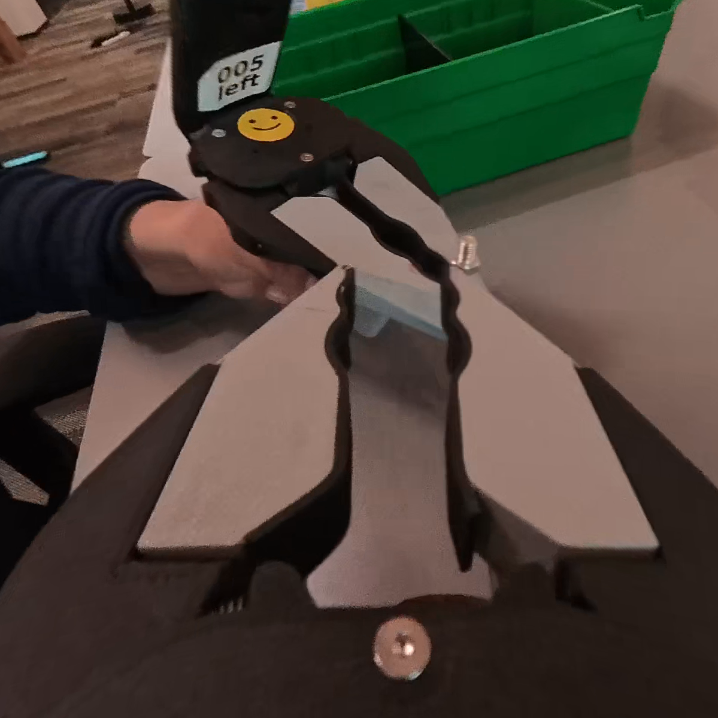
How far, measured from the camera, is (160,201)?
313mm

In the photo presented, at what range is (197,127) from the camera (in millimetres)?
226

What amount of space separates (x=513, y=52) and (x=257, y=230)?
215 mm

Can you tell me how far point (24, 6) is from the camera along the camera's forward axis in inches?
172.75

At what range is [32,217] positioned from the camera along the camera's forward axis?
320 mm

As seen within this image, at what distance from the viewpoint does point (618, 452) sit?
2.95 inches

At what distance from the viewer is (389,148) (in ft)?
0.735

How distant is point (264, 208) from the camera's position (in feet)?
0.658

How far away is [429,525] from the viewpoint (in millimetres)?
219

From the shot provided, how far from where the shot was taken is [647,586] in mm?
59

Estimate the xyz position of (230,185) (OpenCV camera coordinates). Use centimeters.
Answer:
(-5.4, -7.6, 20.5)

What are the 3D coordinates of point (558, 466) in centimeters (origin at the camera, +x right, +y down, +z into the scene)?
(3.1, 1.6, 7.4)

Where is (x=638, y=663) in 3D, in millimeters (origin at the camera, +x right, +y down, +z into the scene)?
(28, 30, 49)
